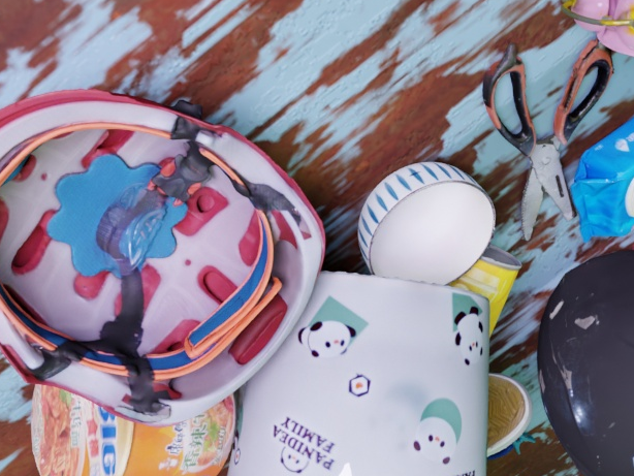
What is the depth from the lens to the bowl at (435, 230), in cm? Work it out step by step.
Edge pixels: (357, 223), (495, 223)
Physical size across the view ≈ 11.6 cm
Size in pixels = 495 - 357 = 138 px
Focal length ≈ 950 px
Distance from the camera = focal length * physical size / size in pixels = 950 * 11.6 / 138 = 79.9 cm
